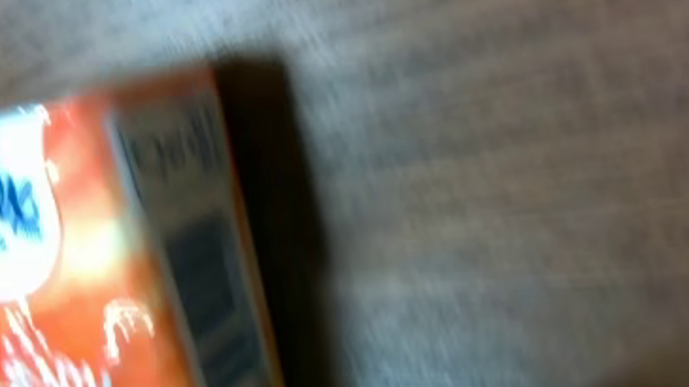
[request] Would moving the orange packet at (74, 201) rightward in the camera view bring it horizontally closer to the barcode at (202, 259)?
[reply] yes
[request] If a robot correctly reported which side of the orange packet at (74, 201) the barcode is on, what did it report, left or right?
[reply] right
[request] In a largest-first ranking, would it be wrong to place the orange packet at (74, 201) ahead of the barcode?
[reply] no
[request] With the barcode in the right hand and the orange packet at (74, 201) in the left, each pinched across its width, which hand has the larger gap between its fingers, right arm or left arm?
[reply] left arm
